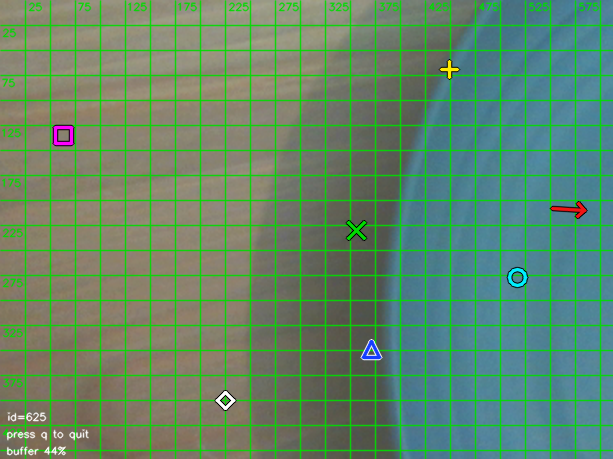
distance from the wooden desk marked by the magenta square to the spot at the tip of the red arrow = 9.8 centimetres
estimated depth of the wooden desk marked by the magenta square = 17.6 centimetres
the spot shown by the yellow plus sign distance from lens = 16.6 centimetres
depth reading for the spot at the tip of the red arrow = 18.9 centimetres
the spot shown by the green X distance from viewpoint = 18.4 centimetres
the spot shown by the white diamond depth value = 17.4 centimetres
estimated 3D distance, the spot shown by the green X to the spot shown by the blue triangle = 2.2 centimetres
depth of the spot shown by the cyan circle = 18.3 centimetres
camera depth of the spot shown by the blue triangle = 18.0 centimetres
